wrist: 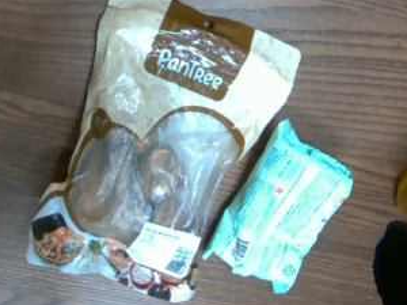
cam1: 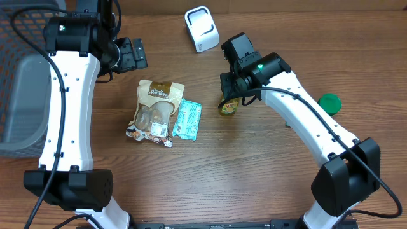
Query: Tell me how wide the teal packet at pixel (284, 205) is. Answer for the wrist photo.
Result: 73 mm
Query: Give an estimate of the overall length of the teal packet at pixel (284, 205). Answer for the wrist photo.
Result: 117 mm
